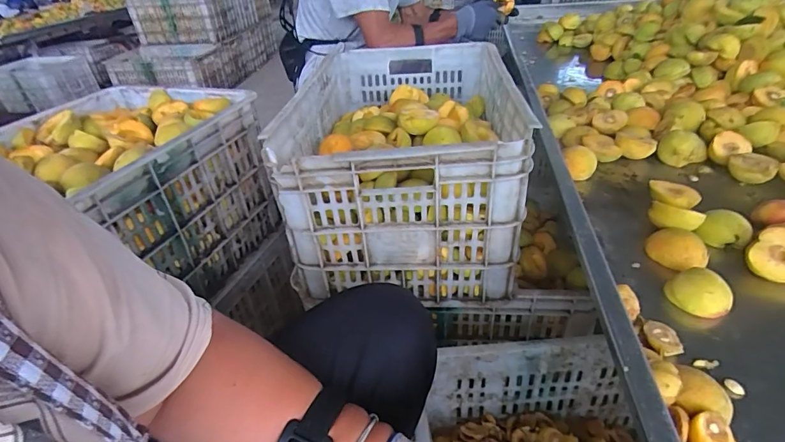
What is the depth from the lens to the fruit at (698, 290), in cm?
46.3
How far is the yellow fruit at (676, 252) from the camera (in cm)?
52.3
